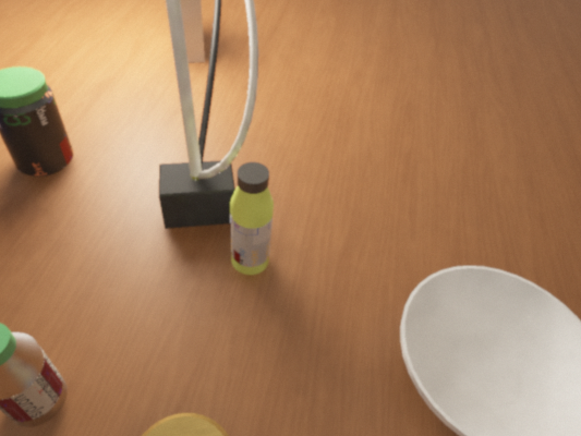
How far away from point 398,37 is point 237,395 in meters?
0.78

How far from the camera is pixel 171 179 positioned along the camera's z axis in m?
0.51

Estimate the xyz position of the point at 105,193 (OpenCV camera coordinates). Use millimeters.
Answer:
(-235, -31, 562)

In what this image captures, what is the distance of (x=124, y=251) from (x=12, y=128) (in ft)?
0.63

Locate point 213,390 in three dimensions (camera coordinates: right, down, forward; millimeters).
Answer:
(-71, 159, 411)

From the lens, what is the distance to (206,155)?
24.67 inches

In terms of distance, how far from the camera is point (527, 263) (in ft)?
1.79

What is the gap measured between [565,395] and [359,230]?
26.2cm

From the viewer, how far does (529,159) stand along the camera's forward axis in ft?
2.24

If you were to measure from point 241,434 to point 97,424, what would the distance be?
125 millimetres

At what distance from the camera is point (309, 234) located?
54.6cm

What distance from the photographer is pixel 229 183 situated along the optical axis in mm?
509

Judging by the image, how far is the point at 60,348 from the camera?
1.391 ft

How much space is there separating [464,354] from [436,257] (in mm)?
124

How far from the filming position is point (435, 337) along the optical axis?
463 mm

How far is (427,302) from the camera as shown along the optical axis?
0.47m

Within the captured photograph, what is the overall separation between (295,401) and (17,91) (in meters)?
0.45

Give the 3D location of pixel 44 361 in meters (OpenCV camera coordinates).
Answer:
(-0.195, 0.114, 0.350)
